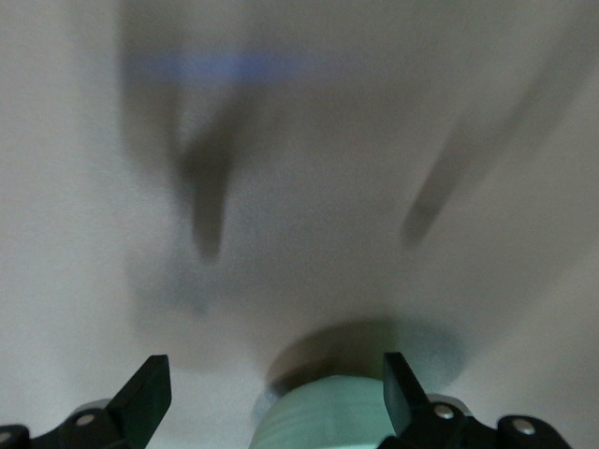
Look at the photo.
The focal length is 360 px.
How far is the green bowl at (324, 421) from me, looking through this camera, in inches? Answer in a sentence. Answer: The green bowl at (324, 421) sits about 7 in away.
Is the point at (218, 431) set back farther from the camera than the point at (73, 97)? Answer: Yes
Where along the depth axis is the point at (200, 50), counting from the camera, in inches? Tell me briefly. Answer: 5 in from the camera.
